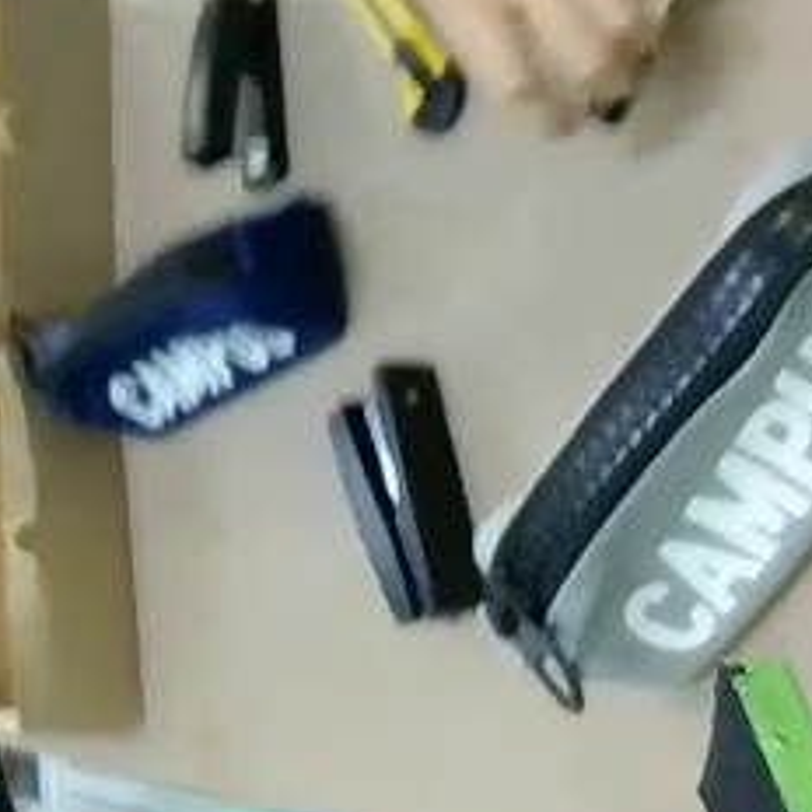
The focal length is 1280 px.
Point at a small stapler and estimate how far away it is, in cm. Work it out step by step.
Pixel: (390, 439)
Edge pixels: (376, 371), (433, 616)
Size in the image = sqrt((433 - 376)^2 + (616 - 371)^2) = 252 px
True size ≈ 11.4 cm
Depth = focal length * true size / size in the image = 1280 * 11.4 / 252 = 57.9 cm
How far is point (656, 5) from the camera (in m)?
0.477
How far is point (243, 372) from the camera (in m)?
0.691
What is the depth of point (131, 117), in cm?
83.7
